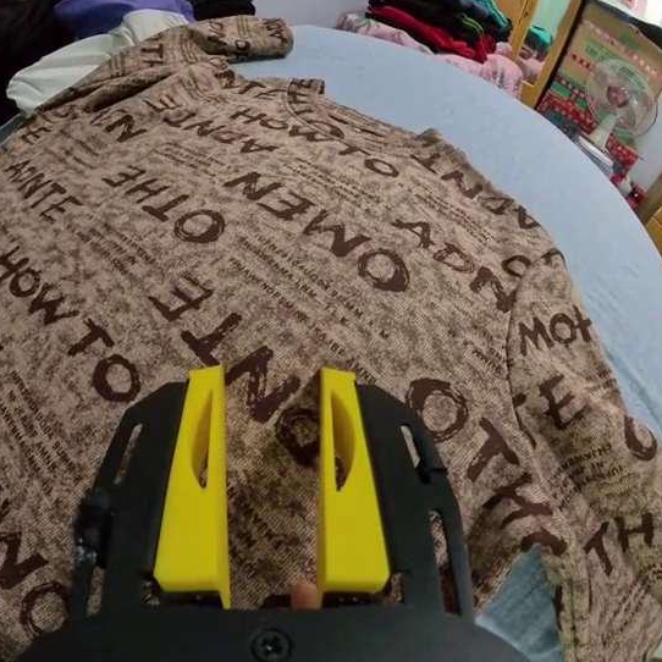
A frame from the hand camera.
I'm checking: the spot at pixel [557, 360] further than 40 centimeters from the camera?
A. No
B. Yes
A
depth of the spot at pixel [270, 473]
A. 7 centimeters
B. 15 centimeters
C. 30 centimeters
B
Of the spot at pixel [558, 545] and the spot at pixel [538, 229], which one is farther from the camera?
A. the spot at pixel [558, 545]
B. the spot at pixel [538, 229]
B
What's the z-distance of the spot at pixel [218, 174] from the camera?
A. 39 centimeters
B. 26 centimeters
B
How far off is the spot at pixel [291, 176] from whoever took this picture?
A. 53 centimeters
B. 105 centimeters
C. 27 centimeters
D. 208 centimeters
C
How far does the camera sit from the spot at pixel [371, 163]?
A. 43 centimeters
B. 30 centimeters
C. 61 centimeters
B
